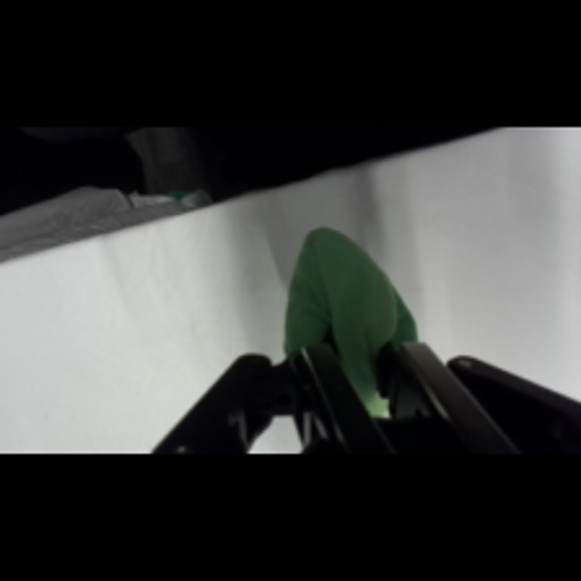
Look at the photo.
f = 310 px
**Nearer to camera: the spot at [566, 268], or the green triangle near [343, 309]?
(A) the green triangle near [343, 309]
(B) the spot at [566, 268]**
A

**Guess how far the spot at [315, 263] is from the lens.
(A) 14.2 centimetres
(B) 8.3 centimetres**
A

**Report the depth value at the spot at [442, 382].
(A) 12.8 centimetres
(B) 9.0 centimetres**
B

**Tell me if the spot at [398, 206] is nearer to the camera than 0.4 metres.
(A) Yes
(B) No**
A

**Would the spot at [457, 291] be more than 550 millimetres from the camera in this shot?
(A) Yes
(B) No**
B

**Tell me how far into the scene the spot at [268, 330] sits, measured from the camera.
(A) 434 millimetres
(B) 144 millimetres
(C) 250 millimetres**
C

